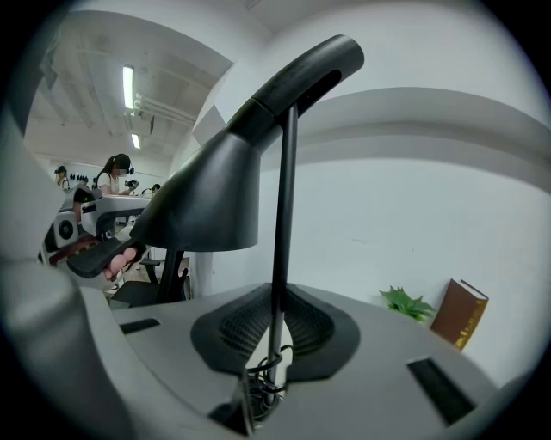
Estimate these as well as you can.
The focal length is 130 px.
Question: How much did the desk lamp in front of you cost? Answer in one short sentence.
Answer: I can't tell the lamp's price from this photo.

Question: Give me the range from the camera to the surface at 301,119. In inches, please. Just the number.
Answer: 16.9

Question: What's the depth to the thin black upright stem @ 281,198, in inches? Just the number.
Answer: 4.0

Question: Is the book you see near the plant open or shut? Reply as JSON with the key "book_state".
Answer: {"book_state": "shut"}

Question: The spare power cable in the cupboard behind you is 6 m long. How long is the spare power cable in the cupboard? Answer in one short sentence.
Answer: The spare power cable is 6 m long.

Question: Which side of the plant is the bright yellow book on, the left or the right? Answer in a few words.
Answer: The right, but it's brown.

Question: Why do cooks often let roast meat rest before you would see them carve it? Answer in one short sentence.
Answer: Resting helps the meat keep more of its juices when it is cut.

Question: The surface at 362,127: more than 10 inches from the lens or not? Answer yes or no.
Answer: Yes

